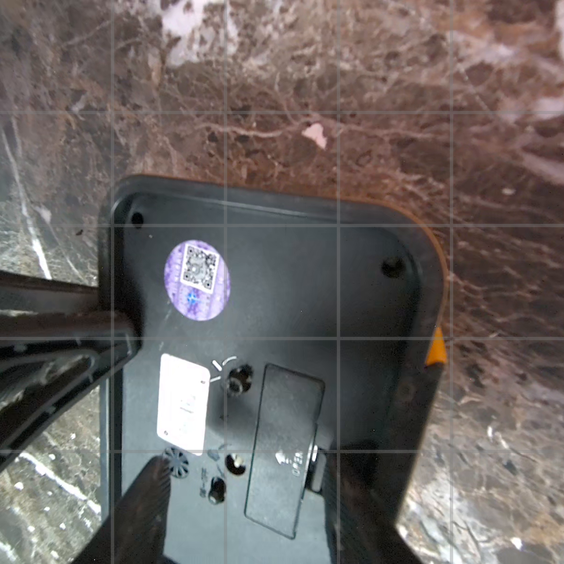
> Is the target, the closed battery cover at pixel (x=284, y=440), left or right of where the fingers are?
Right!
